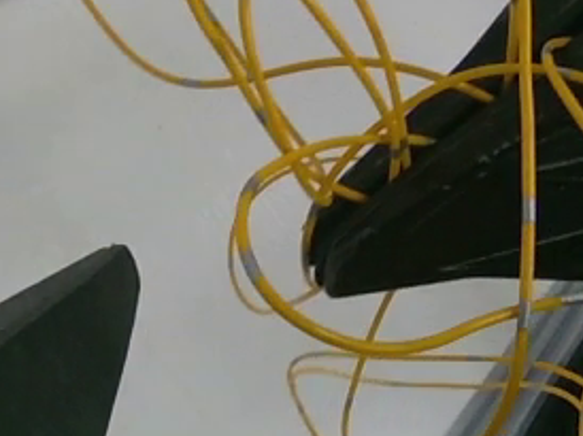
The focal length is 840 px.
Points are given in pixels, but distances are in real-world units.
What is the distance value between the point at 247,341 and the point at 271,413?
0.042 metres

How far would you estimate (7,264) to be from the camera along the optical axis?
1.358 feet

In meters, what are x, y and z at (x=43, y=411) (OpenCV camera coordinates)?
(-0.033, 0.025, 0.113)

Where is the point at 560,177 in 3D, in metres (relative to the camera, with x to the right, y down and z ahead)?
(0.041, -0.006, 0.127)

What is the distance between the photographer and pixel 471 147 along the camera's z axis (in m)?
0.128

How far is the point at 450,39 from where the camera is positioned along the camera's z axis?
2.127 feet

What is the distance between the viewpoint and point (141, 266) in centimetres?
45.3

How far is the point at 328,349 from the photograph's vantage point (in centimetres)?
50.3

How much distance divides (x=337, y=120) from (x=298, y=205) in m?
0.072

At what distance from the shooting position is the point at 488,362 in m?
0.581

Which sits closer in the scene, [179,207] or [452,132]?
[452,132]

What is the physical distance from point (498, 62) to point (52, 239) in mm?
338

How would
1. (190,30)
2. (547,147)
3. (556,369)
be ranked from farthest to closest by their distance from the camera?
(556,369), (190,30), (547,147)

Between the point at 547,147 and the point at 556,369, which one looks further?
the point at 556,369

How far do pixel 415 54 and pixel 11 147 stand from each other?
0.312m

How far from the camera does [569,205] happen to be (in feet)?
0.431

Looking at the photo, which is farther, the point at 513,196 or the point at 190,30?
the point at 190,30

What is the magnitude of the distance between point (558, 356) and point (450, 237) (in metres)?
0.515

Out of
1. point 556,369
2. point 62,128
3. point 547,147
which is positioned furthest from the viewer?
point 556,369

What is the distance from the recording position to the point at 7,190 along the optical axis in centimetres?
42.5

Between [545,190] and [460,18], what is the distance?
0.569 meters

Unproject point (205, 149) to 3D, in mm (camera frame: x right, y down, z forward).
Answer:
(-54, -40, 497)

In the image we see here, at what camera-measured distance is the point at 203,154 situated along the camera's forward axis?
49.6 centimetres
